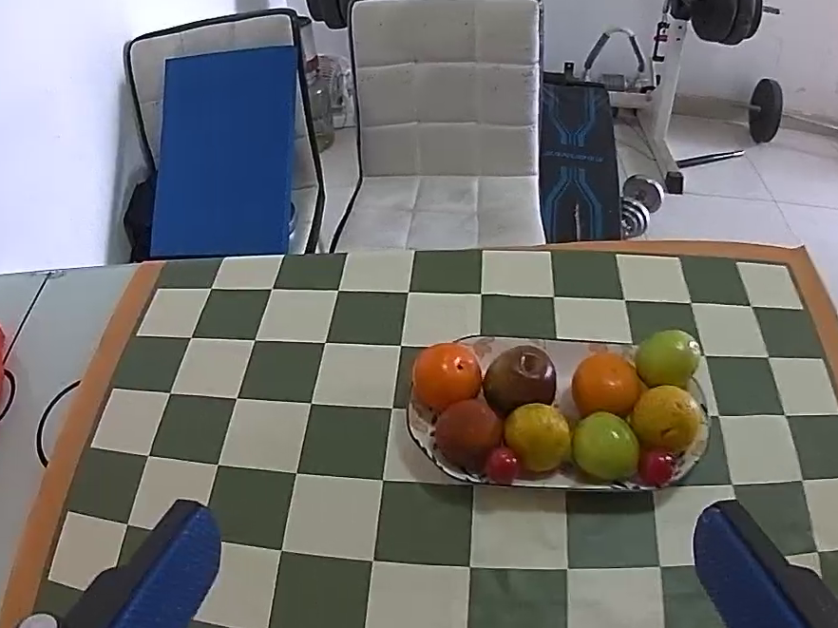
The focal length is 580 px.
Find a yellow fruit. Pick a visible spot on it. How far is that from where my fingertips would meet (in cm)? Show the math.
Where the fingertips would meet: at (452, 486), depth ≈ 13.1 cm
Yellow fruit: at (668, 416), depth ≈ 46.0 cm
Ahead = object depth − fingertip depth = 46.0 − 13.1 = 32.9 cm
Right of the fingertips ≈ 17.9 cm
Down from the fingertips ≈ 3.3 cm
Distance = √(ahead² + right² + down²) = √(32.9² + 17.9² + 3.3²) = 37.6 cm
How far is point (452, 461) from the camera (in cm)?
47.8
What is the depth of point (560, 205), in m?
1.66
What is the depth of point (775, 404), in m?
0.54
